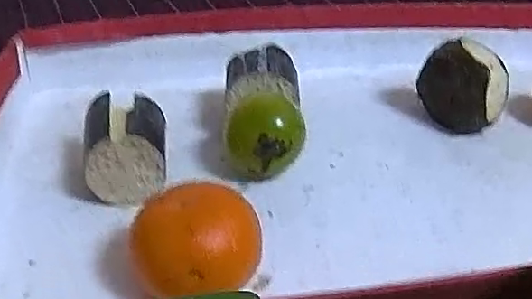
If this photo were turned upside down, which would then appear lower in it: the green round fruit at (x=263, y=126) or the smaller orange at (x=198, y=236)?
the green round fruit

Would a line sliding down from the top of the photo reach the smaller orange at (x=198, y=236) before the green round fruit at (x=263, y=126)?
no

